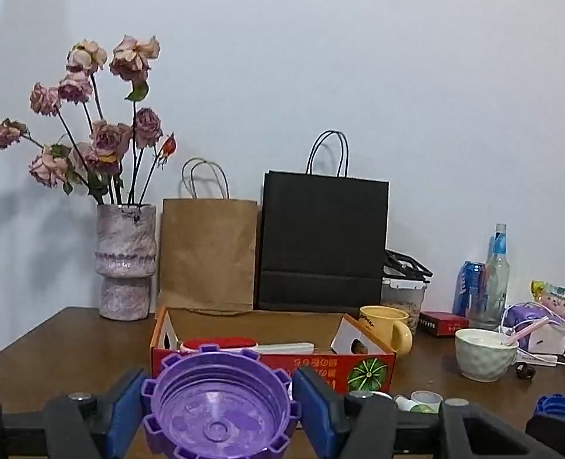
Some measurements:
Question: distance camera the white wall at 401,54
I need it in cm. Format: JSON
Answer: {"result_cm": 98.1}

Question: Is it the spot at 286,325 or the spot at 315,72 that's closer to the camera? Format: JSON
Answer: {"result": "spot at 286,325"}

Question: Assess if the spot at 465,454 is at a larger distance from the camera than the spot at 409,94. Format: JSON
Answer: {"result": false}

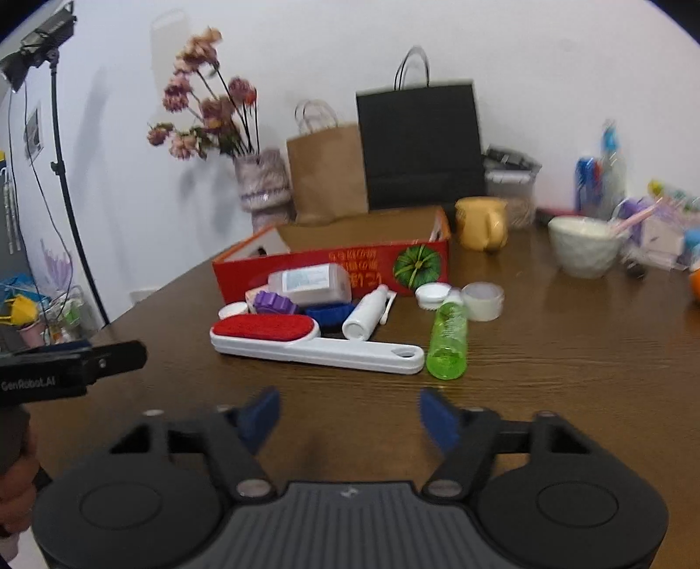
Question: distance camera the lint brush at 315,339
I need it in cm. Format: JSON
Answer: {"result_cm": 30.8}

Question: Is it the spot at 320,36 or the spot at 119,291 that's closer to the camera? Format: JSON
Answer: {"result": "spot at 320,36"}

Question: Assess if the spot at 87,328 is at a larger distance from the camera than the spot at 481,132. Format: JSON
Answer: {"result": true}

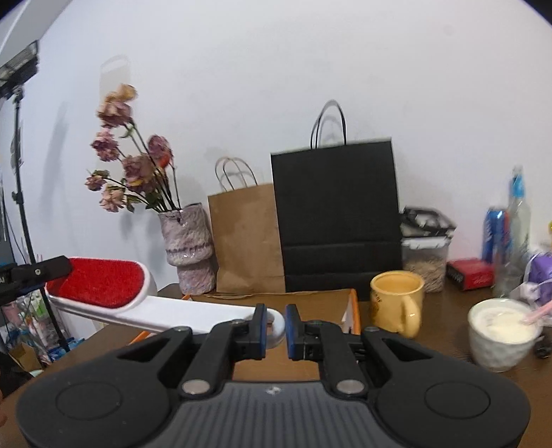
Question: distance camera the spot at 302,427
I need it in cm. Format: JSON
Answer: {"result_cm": 4.0}

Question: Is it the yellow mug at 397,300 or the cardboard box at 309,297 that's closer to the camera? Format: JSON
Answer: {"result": "yellow mug"}

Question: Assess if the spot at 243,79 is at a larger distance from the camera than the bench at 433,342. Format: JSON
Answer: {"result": true}

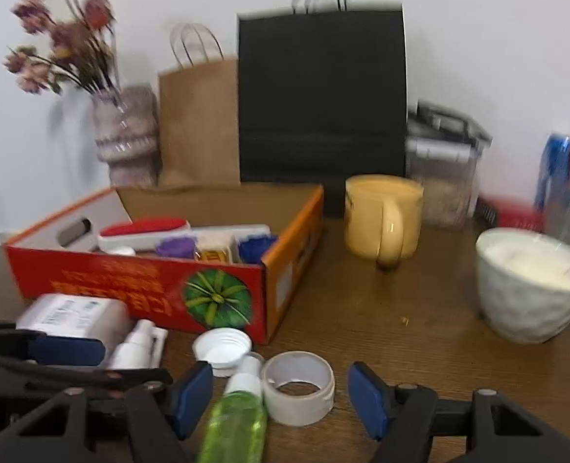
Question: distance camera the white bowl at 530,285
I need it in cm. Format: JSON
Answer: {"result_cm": 22.5}

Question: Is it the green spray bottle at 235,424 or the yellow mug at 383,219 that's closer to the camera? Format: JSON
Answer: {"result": "green spray bottle"}

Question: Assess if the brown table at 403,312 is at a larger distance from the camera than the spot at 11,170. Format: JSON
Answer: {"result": false}

